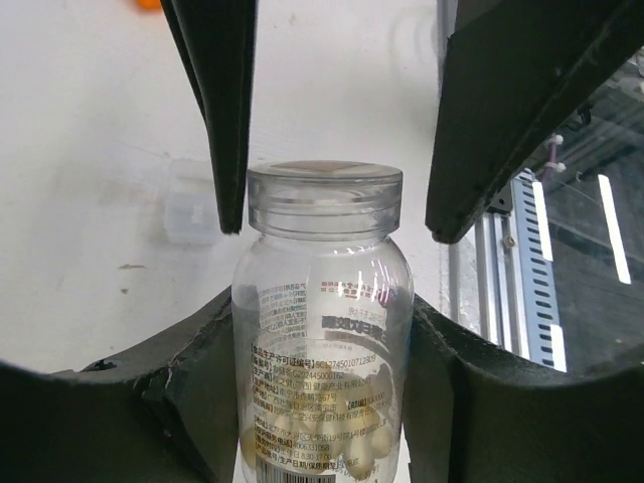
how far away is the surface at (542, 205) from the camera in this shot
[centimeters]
41.4
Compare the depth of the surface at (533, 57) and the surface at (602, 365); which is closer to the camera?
surface at (533, 57)
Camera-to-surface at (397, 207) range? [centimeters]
10.1
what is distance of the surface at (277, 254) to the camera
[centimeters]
9.5
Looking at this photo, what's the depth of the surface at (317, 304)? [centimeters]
9.3
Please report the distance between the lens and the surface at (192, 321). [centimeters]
10.3
